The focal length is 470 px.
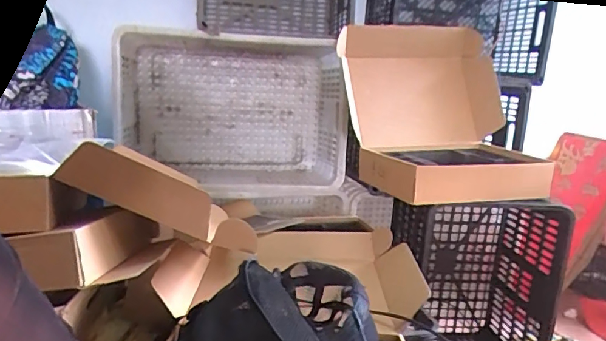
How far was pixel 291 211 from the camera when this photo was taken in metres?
1.402

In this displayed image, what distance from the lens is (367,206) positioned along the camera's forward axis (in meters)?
1.471

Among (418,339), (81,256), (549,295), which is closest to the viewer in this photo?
(81,256)

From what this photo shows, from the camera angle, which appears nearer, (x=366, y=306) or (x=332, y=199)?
(x=366, y=306)

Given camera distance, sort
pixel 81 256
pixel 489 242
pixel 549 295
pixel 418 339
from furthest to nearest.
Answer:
pixel 489 242 > pixel 549 295 > pixel 418 339 > pixel 81 256

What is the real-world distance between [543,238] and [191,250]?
2.630 ft

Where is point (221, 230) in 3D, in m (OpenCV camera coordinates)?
(-0.125, 0.093, 0.724)

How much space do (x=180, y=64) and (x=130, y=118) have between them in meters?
0.198

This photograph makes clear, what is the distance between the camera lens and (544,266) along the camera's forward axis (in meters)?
1.111

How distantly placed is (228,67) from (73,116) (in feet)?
1.393

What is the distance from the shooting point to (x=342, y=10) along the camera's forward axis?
3.857 ft

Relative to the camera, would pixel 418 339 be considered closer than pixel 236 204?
Yes

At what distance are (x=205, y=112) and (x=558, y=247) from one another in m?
0.952

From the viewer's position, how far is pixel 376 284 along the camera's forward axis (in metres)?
0.872

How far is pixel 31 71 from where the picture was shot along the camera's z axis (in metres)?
0.979

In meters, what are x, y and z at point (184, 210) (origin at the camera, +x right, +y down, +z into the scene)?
(-0.178, 0.060, 0.706)

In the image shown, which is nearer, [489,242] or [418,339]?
[418,339]

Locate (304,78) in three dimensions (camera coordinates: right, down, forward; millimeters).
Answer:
(4, -252, 1280)

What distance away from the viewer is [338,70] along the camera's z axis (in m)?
1.153

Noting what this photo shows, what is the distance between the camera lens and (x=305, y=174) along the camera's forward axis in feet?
4.524

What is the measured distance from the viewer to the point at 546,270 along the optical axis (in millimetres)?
1107

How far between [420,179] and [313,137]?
18.68 inches

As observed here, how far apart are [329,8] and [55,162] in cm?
79.3
